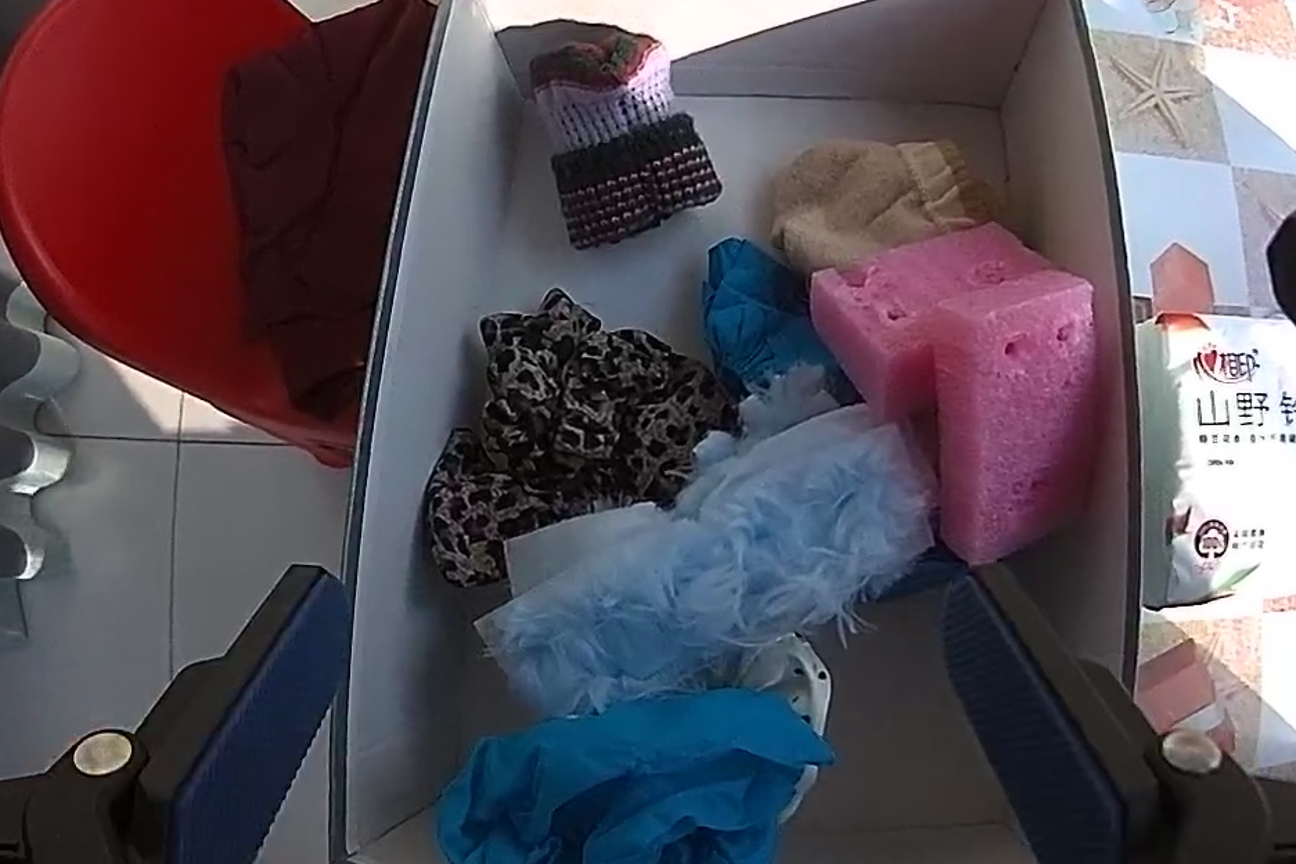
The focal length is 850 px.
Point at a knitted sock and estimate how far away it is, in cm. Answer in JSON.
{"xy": [630, 164], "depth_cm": 28.5}
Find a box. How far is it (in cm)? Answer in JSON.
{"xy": [799, 32], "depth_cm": 29.2}
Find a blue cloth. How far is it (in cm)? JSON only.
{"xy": [568, 820], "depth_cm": 17.5}
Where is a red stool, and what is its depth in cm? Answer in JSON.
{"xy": [107, 157], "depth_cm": 48.3}
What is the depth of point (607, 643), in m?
0.22
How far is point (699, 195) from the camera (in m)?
0.29
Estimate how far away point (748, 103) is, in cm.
33.2
